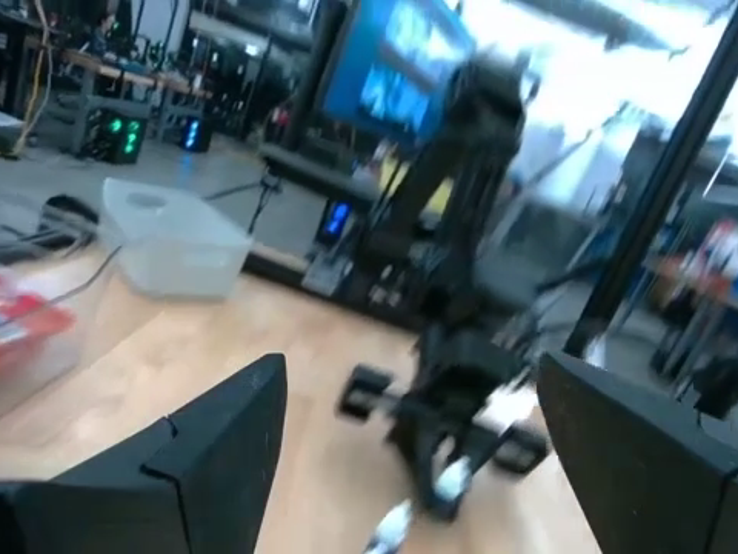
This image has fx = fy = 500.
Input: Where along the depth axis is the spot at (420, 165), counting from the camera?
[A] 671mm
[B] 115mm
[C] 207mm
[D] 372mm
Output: [A]
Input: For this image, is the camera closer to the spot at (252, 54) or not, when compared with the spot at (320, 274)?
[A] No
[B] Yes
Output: [A]
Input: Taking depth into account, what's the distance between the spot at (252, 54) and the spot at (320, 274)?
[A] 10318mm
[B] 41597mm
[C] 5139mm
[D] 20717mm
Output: [C]
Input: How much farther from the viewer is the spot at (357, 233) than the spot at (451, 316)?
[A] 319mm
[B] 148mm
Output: [A]
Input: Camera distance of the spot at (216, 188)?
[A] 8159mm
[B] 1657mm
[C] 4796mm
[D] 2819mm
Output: [C]
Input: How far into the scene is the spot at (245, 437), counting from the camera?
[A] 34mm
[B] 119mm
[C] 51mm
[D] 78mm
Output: [D]
